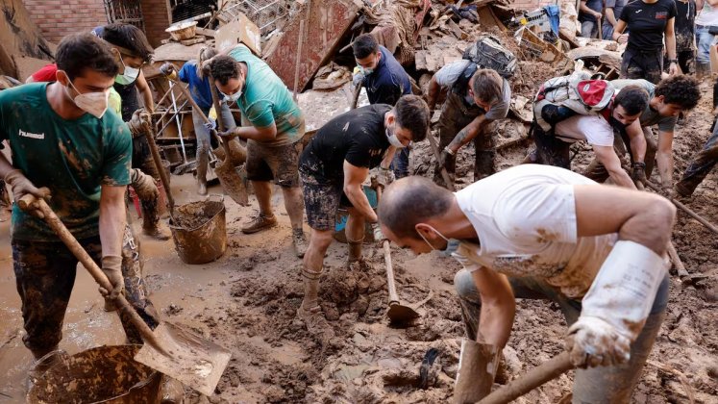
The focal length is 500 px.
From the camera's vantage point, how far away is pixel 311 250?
3.91 meters

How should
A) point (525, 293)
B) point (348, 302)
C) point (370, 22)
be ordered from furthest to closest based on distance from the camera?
1. point (370, 22)
2. point (348, 302)
3. point (525, 293)

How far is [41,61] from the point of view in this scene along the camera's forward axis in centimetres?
777

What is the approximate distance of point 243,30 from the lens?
723 cm

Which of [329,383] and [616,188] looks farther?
[329,383]

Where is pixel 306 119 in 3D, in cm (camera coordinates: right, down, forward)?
(-72, -112, 678)

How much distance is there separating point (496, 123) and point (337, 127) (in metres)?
2.74

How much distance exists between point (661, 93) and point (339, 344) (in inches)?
144

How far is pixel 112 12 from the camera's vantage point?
30.4 feet

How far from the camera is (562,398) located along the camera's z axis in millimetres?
2652

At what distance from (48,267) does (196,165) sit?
374cm

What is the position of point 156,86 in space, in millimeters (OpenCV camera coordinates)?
(-3119, -1781, 7672)

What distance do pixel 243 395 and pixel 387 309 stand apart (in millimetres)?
1186

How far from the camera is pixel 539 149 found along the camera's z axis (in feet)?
17.1

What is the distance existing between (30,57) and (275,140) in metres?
5.62

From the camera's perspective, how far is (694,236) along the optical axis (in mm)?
5055

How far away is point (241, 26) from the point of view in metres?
7.23

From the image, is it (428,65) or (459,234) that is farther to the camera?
(428,65)

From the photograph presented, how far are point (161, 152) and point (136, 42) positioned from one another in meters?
2.87

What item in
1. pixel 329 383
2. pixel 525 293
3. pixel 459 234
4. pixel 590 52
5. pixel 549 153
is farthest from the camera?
pixel 590 52

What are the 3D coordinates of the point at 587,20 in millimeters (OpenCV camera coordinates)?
(4858, -3847, 10594)

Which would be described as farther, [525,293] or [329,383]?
[329,383]

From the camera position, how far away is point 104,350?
2.86 m
